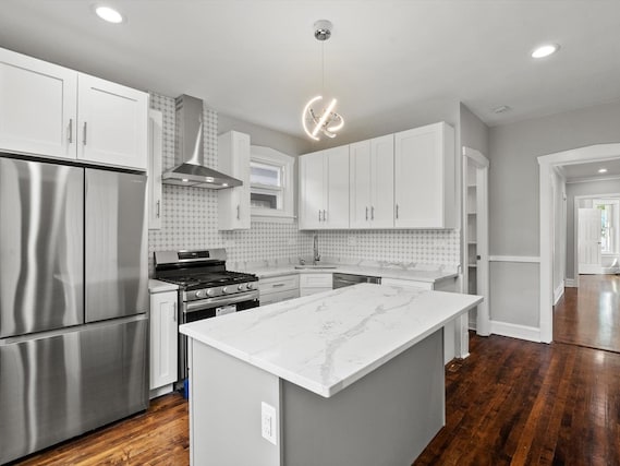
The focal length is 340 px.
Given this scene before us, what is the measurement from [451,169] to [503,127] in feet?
4.73

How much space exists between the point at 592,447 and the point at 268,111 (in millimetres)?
3849

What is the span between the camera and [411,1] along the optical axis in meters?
2.00

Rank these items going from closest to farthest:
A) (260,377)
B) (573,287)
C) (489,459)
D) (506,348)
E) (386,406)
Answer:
(260,377)
(386,406)
(489,459)
(506,348)
(573,287)

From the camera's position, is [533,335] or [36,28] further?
[533,335]

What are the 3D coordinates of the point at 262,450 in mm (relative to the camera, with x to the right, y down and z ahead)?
(-175, 789, 1222)

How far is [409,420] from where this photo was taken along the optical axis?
6.15 feet

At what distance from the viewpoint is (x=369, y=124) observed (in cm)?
428

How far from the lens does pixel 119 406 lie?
7.65 feet

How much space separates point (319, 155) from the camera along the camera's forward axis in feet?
14.6

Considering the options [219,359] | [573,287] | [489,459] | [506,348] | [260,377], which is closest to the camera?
[260,377]

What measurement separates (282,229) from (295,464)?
3471 mm

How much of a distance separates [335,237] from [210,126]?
7.26ft

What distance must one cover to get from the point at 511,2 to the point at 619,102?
8.31ft

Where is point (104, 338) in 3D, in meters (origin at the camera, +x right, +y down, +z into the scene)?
(-1.39, 0.72, 2.26)

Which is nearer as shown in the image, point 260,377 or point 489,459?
point 260,377

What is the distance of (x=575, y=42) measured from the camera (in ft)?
8.07

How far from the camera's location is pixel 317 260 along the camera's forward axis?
190 inches

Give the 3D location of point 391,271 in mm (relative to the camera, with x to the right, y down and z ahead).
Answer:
(924, 434, 3833)

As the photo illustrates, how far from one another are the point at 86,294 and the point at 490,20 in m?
3.17

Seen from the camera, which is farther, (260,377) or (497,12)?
(497,12)

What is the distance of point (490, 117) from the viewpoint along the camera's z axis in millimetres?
4049

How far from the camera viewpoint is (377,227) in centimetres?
390
